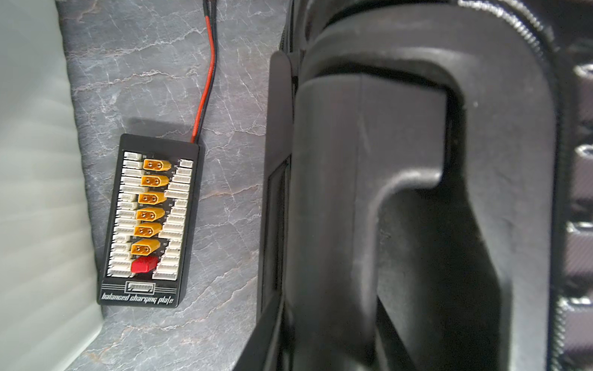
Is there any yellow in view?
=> Yes, there are several yellow connectors.
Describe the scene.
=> A small black board with rows of white sockets and a column of yellow connectors lies on a grey, stone-patterned surface, with a red and black cable running from its top. A pale, ridged object is along the left edge. Large dark grey and black parts fill the right side of the view.
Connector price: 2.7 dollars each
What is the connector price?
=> The connector price is 2.7 dollars each.
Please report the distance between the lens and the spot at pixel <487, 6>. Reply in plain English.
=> 55 millimeters from the camera.
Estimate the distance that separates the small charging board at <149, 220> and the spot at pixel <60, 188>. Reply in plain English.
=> approx 63 millimeters
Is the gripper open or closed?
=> I can't tell for sure, because the gripper's fingers aren't clearly visible.
